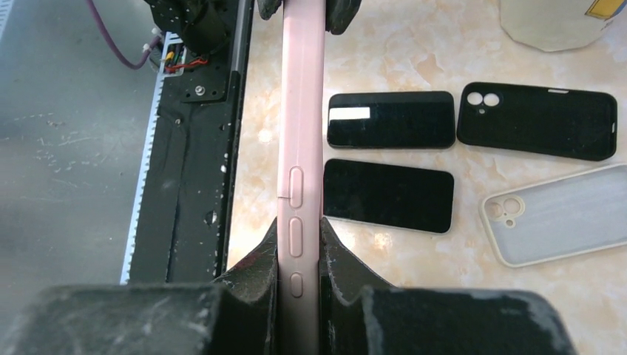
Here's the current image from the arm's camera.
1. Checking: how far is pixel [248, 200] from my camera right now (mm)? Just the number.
400
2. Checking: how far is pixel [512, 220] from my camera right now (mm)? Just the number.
330
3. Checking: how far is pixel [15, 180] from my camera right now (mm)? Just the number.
477
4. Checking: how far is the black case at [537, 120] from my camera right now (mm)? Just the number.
348
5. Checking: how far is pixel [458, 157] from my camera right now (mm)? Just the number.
360
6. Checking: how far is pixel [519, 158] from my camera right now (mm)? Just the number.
346
